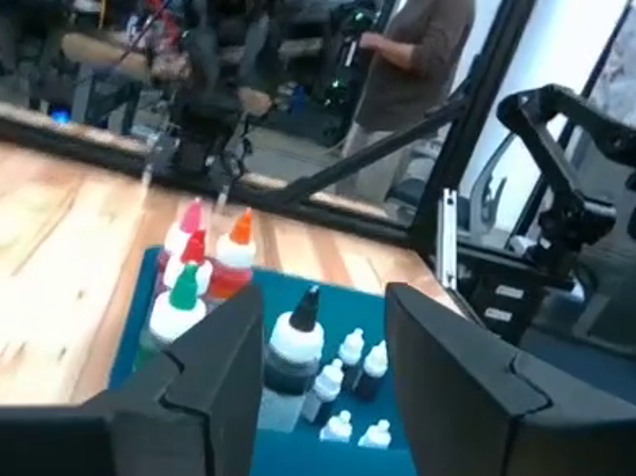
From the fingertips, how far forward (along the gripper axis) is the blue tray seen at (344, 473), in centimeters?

It's 11.2 centimeters.

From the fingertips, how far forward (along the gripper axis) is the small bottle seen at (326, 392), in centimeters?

It's 20.5 centimeters.

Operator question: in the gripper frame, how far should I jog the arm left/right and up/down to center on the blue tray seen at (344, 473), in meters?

The gripper should go 0.022 meters right and 0.159 meters down.

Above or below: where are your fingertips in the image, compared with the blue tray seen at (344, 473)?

The fingertips appear above the blue tray seen at (344, 473) in the image.

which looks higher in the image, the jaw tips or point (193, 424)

The jaw tips are higher in the image.

